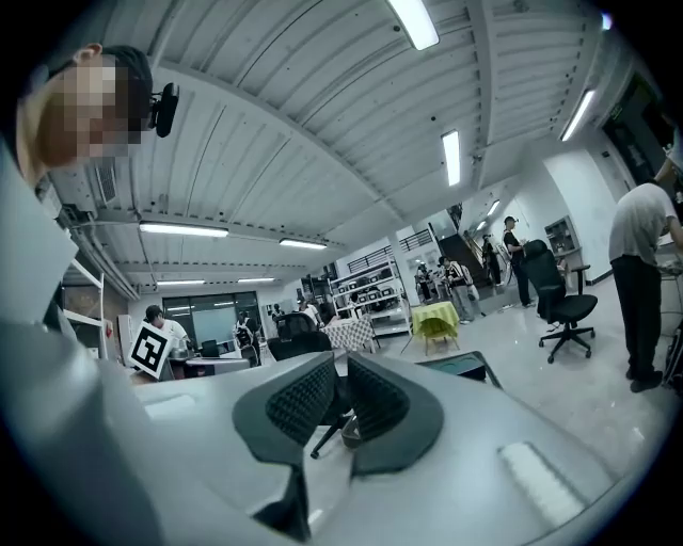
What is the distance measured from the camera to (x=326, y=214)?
123.09 inches

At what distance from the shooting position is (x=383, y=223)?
4.19 meters

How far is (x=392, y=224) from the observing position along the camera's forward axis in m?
4.19

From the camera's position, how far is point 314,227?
3.51m

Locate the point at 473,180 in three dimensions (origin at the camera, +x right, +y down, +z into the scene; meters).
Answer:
(2.935, -2.056, 2.675)

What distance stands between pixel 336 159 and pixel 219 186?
59.97 inches

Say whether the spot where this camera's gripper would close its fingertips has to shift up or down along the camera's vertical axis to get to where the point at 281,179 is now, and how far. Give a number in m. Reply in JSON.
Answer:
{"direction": "up", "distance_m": 1.320}

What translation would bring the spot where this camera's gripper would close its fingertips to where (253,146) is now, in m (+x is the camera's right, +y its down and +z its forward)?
(-0.916, -1.401, 1.218)

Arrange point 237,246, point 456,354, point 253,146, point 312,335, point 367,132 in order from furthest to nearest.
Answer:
point 237,246
point 456,354
point 367,132
point 253,146
point 312,335

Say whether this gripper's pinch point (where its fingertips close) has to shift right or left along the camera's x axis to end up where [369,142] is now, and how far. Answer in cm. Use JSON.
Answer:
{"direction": "right", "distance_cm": 36.9}

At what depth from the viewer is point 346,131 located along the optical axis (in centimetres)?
145.9

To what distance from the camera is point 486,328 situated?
214.0 centimetres

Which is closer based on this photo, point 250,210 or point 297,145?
point 297,145

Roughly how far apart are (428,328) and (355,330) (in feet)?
4.14

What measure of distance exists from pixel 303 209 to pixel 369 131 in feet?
5.49

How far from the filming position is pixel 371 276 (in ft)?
14.14

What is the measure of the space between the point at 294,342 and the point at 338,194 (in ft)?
7.97

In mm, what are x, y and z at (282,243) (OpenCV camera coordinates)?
(-1105, -567, 2934)

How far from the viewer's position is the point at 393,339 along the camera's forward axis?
3519 mm

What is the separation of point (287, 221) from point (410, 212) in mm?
3039

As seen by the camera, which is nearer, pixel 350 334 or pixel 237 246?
pixel 350 334

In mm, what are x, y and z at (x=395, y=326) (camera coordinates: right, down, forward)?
(1378, 1343, 3829)

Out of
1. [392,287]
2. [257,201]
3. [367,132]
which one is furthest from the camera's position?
[392,287]

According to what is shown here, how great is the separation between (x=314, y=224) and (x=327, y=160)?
1.82m

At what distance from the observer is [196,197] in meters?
1.62

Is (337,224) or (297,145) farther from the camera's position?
(337,224)

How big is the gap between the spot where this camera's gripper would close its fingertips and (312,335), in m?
0.92
